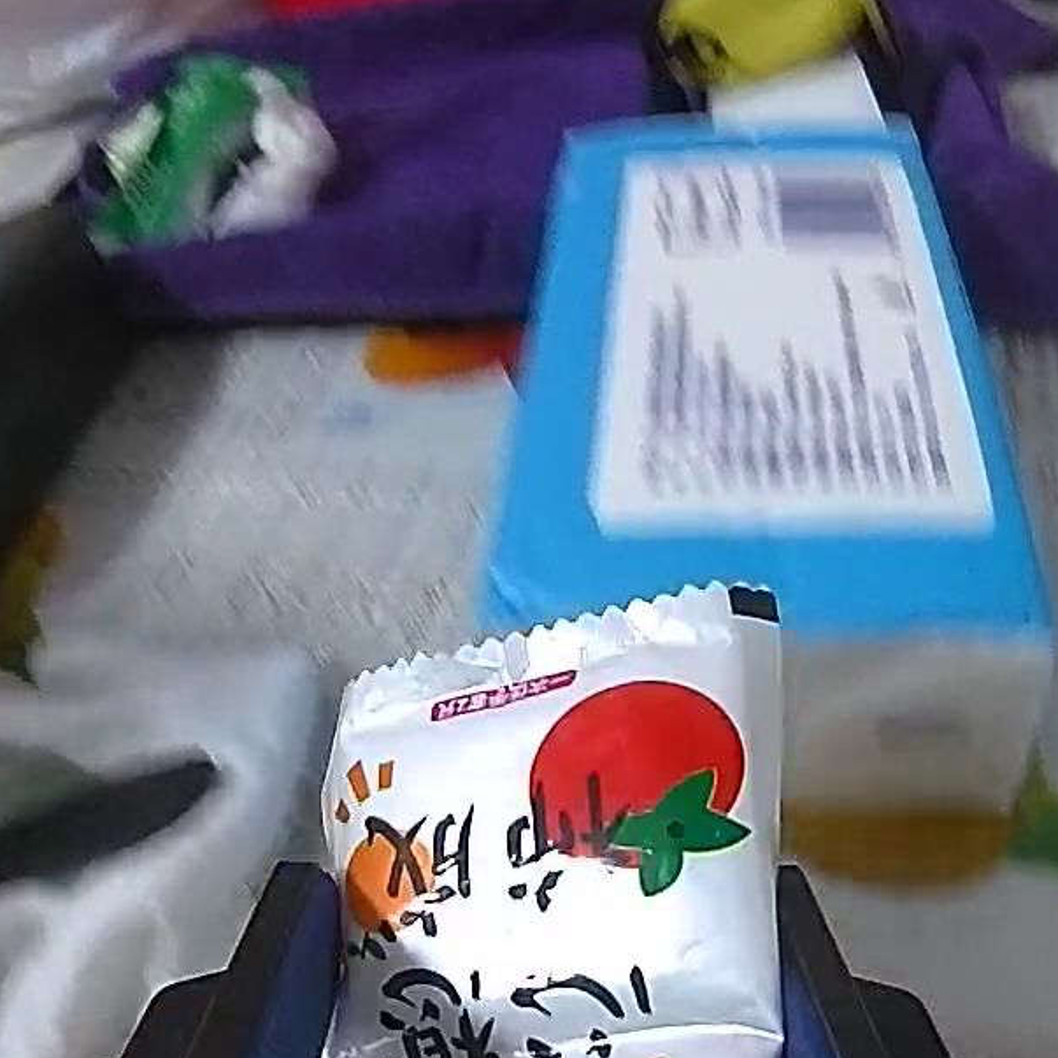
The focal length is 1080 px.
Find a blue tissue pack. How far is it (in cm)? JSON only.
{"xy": [755, 353], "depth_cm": 18.8}
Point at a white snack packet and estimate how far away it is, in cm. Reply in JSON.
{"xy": [550, 813], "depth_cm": 10.8}
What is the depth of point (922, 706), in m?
0.16
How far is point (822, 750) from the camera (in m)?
0.17
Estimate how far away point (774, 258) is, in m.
0.20
